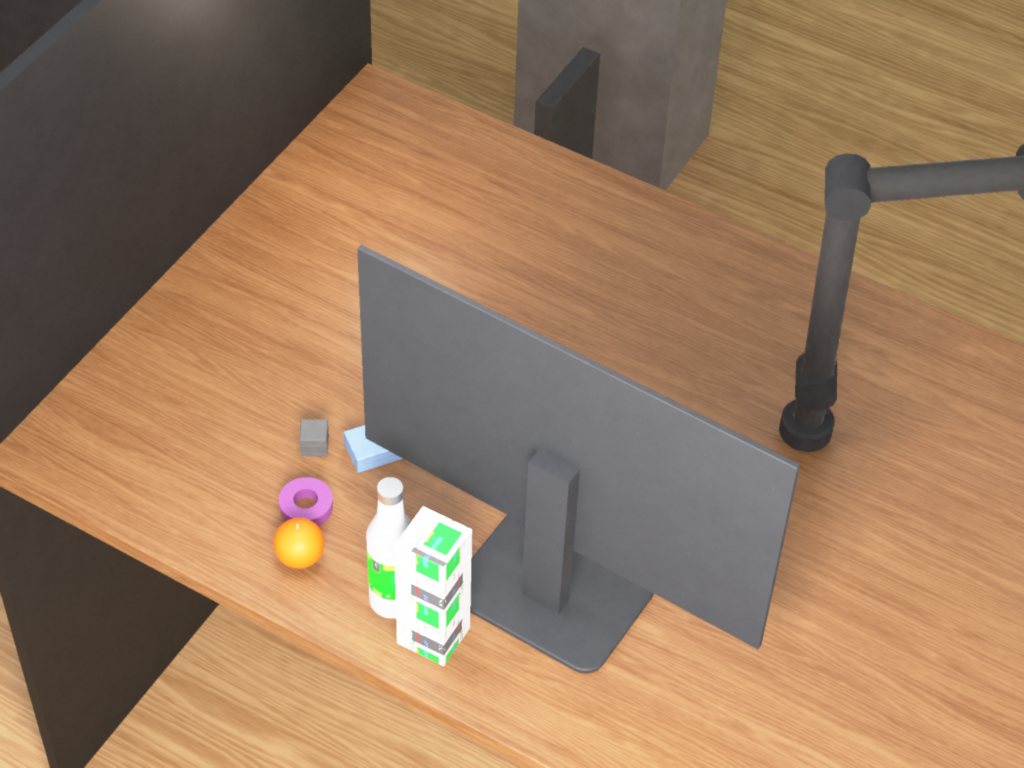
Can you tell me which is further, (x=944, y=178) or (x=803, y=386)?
(x=803, y=386)

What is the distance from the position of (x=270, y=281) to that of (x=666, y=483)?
851 mm

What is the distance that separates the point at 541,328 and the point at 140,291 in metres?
0.563

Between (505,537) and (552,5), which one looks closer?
(505,537)

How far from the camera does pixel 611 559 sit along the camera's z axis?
253.0 cm

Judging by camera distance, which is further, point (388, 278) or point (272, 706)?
point (272, 706)

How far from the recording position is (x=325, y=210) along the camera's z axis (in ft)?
10.110

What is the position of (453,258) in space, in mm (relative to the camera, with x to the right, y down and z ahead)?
(-84, -180, 3027)

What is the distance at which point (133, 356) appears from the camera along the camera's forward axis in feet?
9.494

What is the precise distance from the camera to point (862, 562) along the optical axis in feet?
8.878

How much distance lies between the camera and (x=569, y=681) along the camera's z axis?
2.581m

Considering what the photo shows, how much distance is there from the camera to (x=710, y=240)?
306.4 centimetres

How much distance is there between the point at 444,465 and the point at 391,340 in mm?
201

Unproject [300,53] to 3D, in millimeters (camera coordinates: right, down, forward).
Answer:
(-308, -481, 3077)

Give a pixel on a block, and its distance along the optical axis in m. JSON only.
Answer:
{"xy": [314, 437], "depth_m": 2.767}

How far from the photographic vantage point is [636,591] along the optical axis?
265.6 centimetres

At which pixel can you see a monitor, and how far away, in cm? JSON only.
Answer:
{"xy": [570, 473], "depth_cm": 243.3}

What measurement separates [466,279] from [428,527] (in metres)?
0.624

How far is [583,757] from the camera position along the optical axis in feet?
8.248
